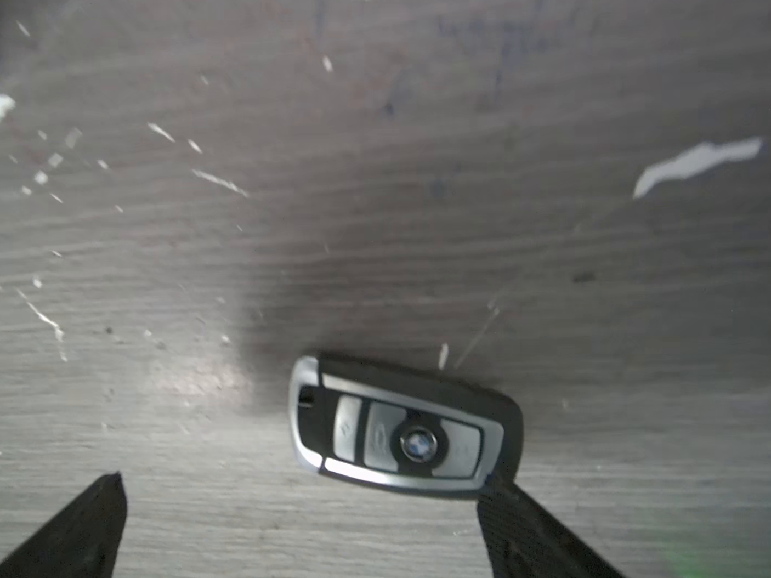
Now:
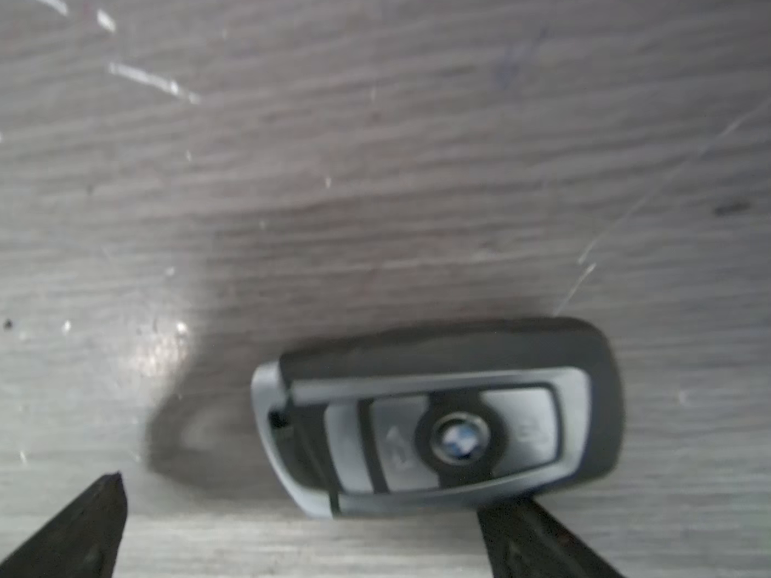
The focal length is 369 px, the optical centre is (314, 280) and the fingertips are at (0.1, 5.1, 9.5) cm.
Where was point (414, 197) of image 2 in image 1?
[381, 261]
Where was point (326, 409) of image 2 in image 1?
[341, 397]
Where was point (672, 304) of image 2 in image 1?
[551, 339]
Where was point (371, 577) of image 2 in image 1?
[350, 534]
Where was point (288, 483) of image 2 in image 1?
[298, 443]
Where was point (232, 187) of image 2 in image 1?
[265, 248]
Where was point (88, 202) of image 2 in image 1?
[171, 252]
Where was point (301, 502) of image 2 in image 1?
[304, 456]
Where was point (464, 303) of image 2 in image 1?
[414, 332]
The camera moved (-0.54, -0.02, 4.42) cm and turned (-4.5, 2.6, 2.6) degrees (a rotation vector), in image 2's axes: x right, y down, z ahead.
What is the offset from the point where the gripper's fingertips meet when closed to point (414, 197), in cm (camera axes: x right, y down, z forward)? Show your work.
Match in image 1: (381, 261)
Lens distortion: small
With the camera's turn undone = (381, 261) rotated by (4.5, -2.6, -2.6) degrees = (363, 229)
Disparity in x = 363 − 414 = -51 px
Pixels from centre = 363 − 314 = 49 px
Depth = (focal length × move right − pixels from centre × move ahead) / disparity = (369 × (-0.54) − 49 × 4.42) / (-51) = (-199.26 − 216.58) / (-51) = -415.84 / (-51) = 8.2 cm
Right of the camera = (x − centre x) × depth / focal length = (414 − 314) × 8.2 / 369 = 2.2 cm
Down from the camera = (y − centre y) × depth / focal length = (197 − 280) × 8.2 / 369 = -1.8 cm
Offset = (right, down, depth) − fingertips = (2.2, -1.8, 8.2) − (0.1, 5.1, 9.5) = (2.1, -6.9, -1.3) cm
Would the fingertips close on that exact spot? no
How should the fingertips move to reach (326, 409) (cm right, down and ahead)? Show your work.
Match in image 1: (341, 397)
Lens distortion: small
With the camera's turn undone = (341, 397) rotated by (4.5, -2.6, -2.6) degrees = (328, 365)
Disparity in y = 365 − 409 = -44 px
Pixels from centre = 365 − 280 = 85 px
Depth = (focal length × move down − pixels from centre × move ahead) / disparity = (369 × (-0.02) − 85 × 4.42) / (-44) = (-7.38 − 375.7) / (-44) = -383.08 / (-44) = 8.7 cm
Right of the camera ≈ 0.3 cm
Down from the camera ≈ 2.8 cm
Offset = (right, down, depth) − fingertips = (0.3, 2.8, 8.7) − (0.1, 5.1, 9.5) = (0.2, -2.3, -0.8) cm
Would the fingertips close on that exact spot? no
